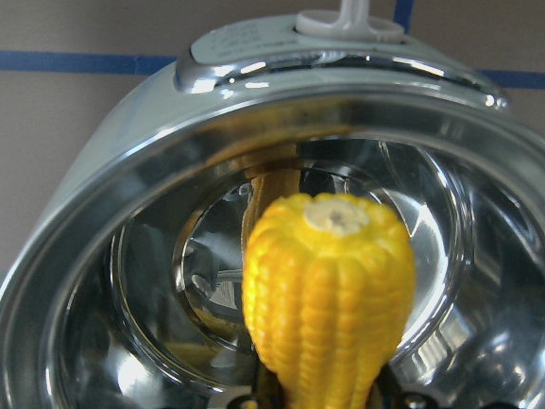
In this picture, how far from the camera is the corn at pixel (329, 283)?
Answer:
4.2 inches.
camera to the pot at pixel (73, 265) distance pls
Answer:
5.4 inches.
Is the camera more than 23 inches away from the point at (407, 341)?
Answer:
Nope.
